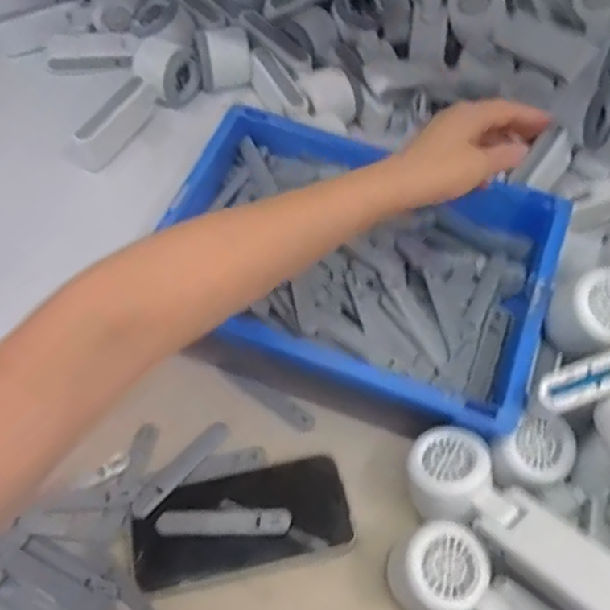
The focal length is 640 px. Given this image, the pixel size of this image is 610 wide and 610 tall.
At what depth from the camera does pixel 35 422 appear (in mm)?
300

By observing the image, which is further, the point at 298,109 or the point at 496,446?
the point at 298,109

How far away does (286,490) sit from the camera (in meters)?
0.475

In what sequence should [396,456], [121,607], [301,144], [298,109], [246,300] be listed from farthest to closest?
[298,109] → [301,144] → [396,456] → [121,607] → [246,300]

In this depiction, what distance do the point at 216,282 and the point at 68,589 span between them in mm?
252

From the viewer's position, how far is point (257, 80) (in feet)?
2.244

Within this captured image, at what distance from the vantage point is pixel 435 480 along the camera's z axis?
1.470 ft

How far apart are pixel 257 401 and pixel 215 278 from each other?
0.183 metres

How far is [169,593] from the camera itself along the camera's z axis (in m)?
0.448

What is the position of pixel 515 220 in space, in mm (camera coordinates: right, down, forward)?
(175, -70, 531)

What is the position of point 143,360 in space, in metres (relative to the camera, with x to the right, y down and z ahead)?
(-0.089, 0.030, 0.352)

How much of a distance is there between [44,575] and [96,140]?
385 millimetres

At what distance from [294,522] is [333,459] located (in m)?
0.063

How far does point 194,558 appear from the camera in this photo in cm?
45.6

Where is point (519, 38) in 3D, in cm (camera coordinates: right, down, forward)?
(22.6, -28.1, 67.5)

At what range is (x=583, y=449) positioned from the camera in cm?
47.2

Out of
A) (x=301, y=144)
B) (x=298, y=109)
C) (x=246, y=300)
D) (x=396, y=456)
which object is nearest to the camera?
(x=246, y=300)

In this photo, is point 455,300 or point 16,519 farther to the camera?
point 455,300

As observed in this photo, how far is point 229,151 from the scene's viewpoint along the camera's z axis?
1.884 feet

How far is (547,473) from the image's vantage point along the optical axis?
454 millimetres

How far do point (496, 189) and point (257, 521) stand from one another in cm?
32.1

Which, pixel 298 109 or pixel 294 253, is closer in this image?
pixel 294 253

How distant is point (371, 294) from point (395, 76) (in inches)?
10.06
